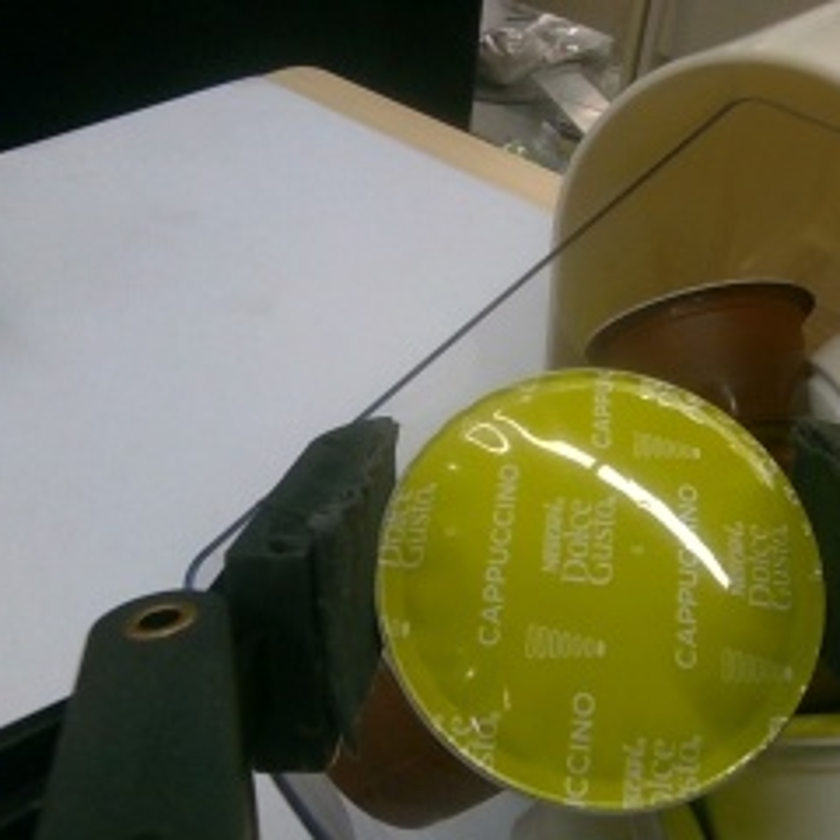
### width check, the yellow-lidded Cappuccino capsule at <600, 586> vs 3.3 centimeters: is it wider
yes

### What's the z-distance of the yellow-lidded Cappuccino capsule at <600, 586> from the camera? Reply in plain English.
From the lens, the yellow-lidded Cappuccino capsule at <600, 586> is about 8.6 centimeters away.

